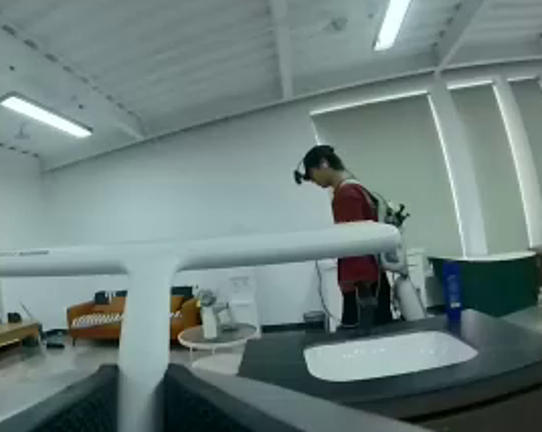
The camera's distance to the spot at pixel (187,67) comes out to 294cm.
Looking at the spot at pixel (136,49) and the spot at pixel (45,130), the camera sits closer to the spot at pixel (136,49).
From the viewpoint of this photo, the spot at pixel (312,97) is 406cm away.
The photo places the spot at pixel (296,152) at a depth of 399cm.
